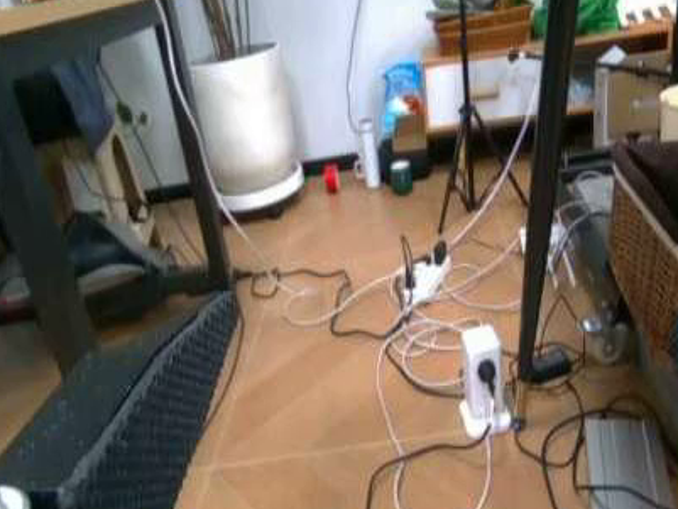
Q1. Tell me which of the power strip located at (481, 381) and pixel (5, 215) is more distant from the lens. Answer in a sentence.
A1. My answer is the power strip located at (481, 381).

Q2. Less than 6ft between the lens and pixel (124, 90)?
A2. No.

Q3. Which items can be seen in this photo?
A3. Cables, power strips, a plant pot, a tripod, a wicker basket and table legs.

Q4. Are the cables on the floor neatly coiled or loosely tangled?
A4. Loosely tangled.

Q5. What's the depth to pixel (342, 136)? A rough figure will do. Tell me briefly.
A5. 8ft, roughly.

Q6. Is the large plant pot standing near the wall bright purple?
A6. No, the large plant pot near the wall is white.

